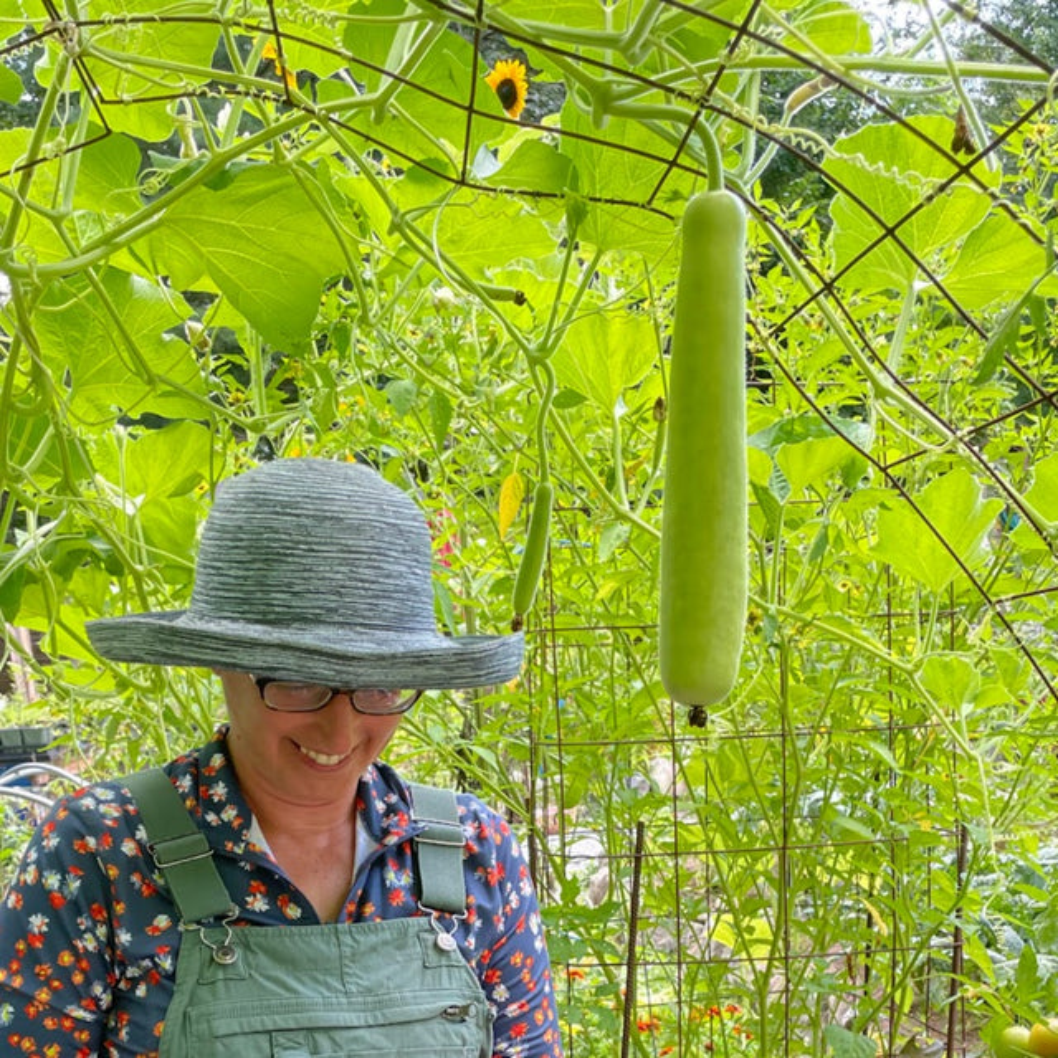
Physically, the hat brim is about 1 ft in length.
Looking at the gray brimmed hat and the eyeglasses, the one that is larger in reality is the gray brimmed hat.
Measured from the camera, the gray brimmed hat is 5 ft away.
